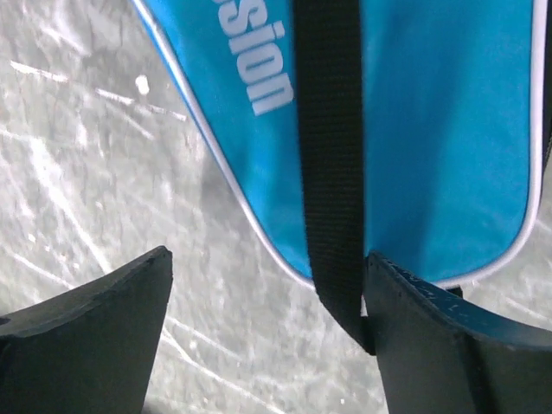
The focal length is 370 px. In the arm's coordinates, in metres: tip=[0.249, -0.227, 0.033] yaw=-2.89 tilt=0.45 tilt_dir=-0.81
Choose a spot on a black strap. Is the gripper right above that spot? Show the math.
Black strap: pixel (325, 17)
Spot straight below the gripper: (271, 244)
Offset right in the image ≈ 0.018 m
Offset up in the image ≈ 0.084 m
Image right, in the arm's axes = (cos(yaw), sin(yaw)) = (cos(-2.89), sin(-2.89)) = (-0.969, -0.249)
Image up, in the arm's axes = (-sin(yaw), cos(yaw)) = (0.249, -0.969)
Move = offset right × image right + offset up × image up = 0.018 × (-0.969, -0.249) + 0.084 × (0.249, -0.969) = (0.003, -0.086) m
Goal = tip + move = (0.249, -0.227) + (0.003, -0.086) = (0.252, -0.313) m
Distance to move = √(0.003² + (-0.086)²) = 0.086 m
Lined up (within 0.02 m)? 0.086 ≥ 0.02, so no
